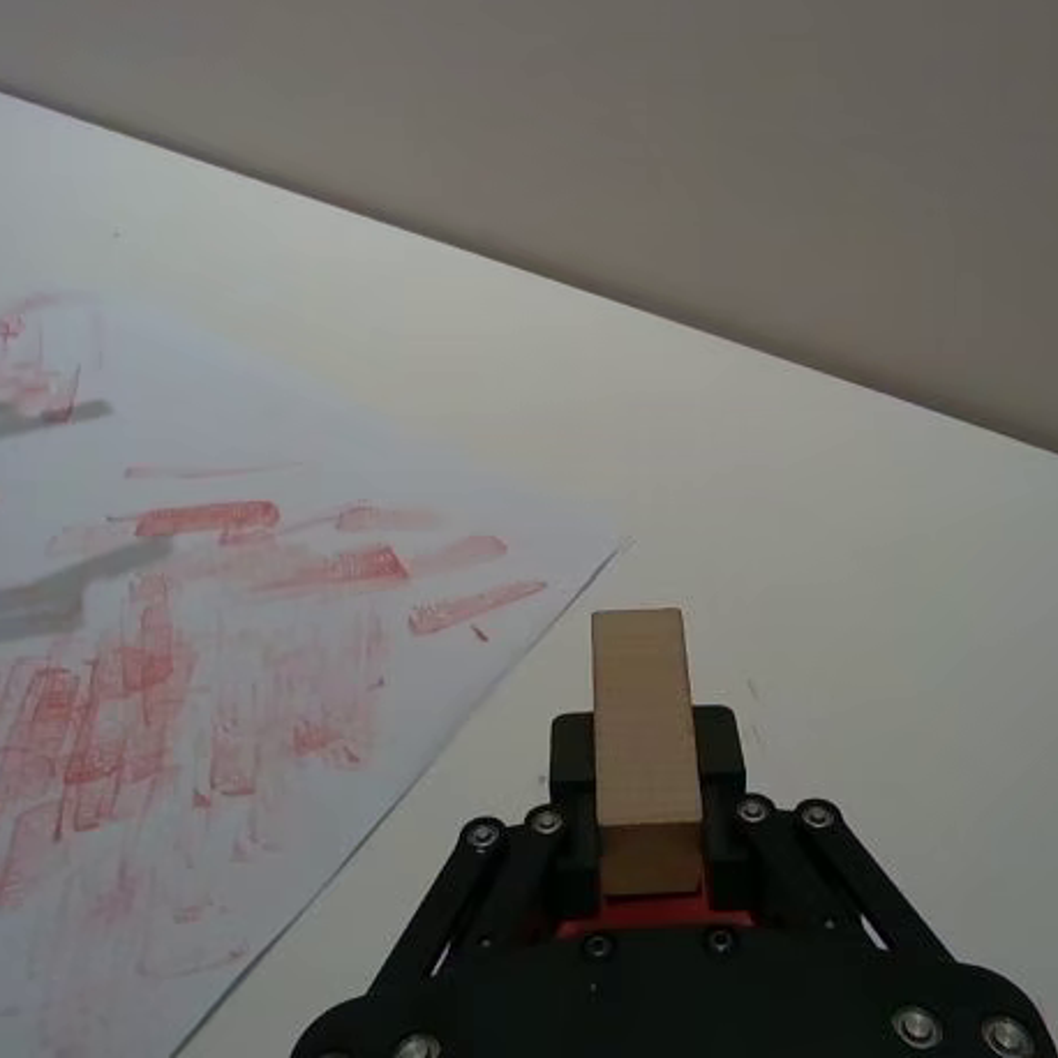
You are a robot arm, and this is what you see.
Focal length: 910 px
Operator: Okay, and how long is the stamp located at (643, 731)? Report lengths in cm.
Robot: My estimate is 4.8 centimetres.
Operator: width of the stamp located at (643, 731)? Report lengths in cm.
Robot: 1.7 centimetres or so.
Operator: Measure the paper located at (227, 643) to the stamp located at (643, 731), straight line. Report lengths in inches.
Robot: Just about 5.4 inches.
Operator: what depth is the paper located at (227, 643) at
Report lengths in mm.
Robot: Estimated at 240 millimetres.
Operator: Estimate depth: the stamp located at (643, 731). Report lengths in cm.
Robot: That's 15.5 centimetres.
